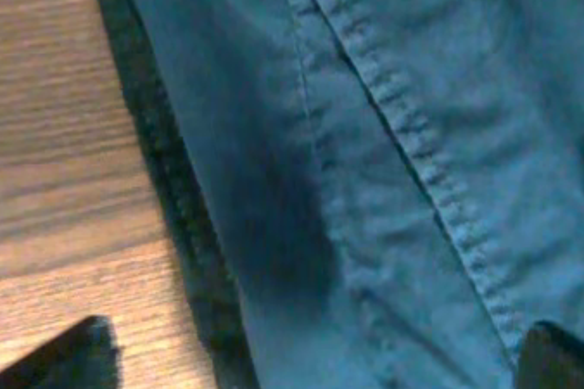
The lateral move that lines the hand up with the cloth @ [512, 38] is 6 cm right.
For pointing at the cloth @ [512, 38], the required shift in the wrist image is up.
Along the gripper's pointing direction, the cloth @ [512, 38] lies ahead of the fingertips by 9 cm.
